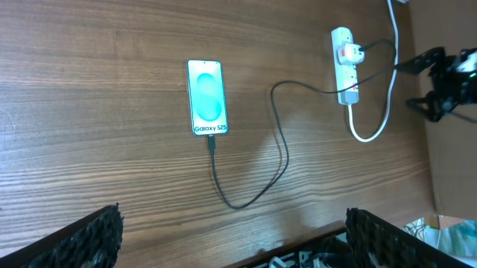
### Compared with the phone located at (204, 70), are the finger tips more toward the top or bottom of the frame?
The finger tips are closer to the bottom edge than the phone located at (204, 70).

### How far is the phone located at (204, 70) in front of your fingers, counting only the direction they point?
Something like 404mm.

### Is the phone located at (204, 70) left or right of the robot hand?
Going by the photo, left.

